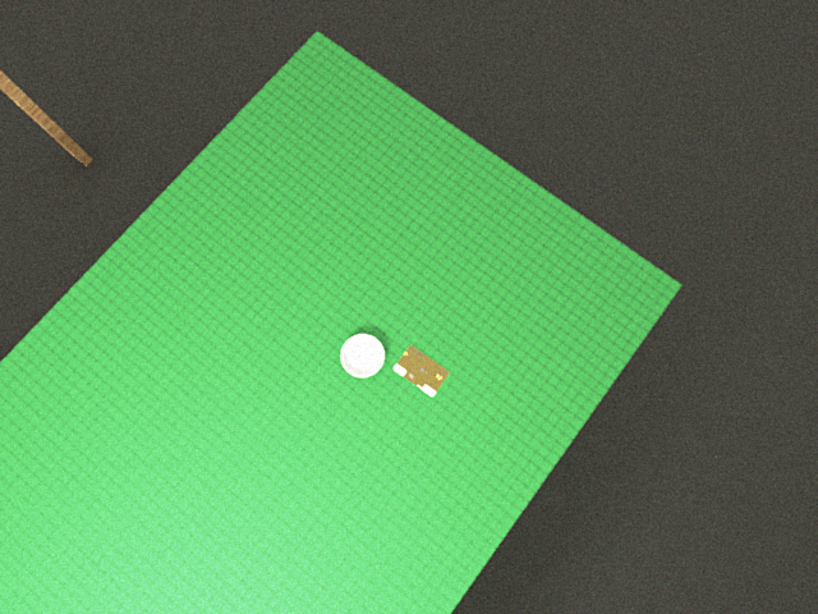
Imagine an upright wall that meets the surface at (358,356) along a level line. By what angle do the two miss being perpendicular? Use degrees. approx. 0°
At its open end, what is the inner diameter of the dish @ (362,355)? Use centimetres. approx. 7.0 cm
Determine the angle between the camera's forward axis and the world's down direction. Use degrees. approx. 14°
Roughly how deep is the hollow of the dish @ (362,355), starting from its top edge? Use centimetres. approx. 1.2 cm
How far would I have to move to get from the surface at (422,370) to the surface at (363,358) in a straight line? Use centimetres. approx. 10.6 cm
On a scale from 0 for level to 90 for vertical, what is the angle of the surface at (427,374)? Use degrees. approx. 0°
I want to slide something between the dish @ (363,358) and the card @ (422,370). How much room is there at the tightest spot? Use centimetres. approx. 2.4 cm
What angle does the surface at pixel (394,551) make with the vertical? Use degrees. approx. 90°
